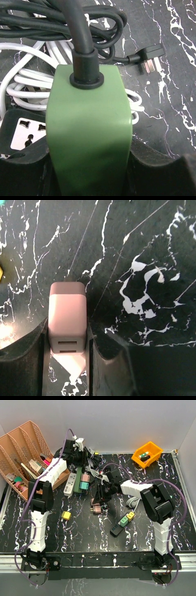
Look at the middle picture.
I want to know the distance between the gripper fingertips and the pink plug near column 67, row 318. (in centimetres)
3.0 centimetres.
